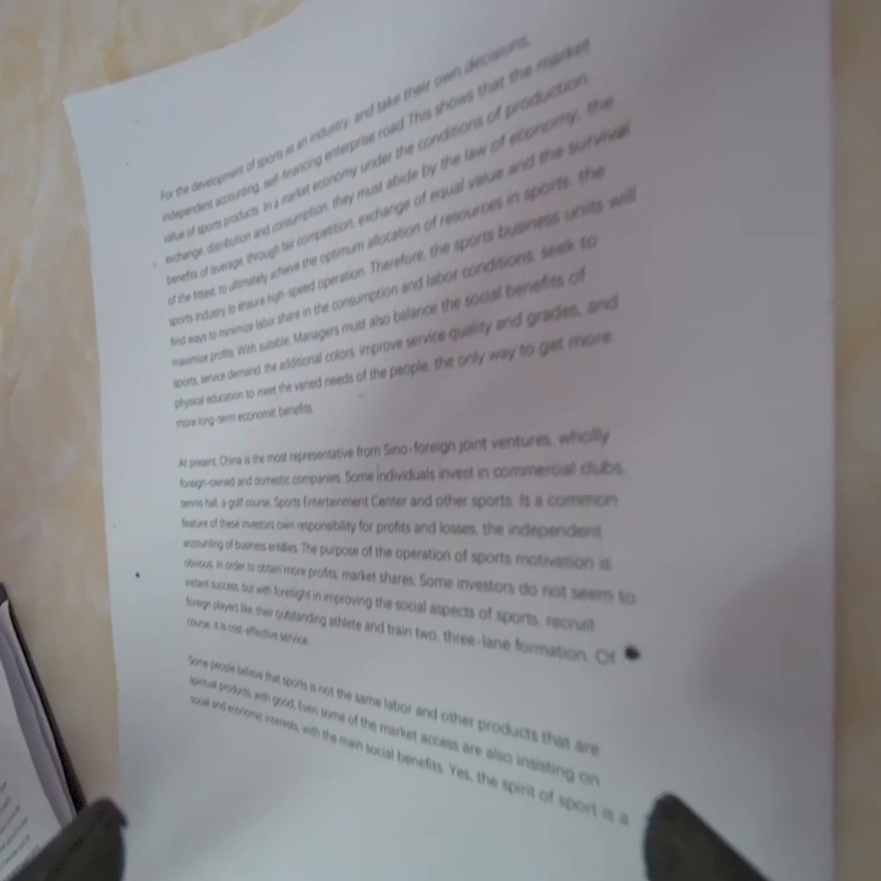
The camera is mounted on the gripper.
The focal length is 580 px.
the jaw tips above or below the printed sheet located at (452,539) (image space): below
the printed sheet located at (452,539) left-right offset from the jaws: 19mm right
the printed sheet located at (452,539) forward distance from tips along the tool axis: 62mm
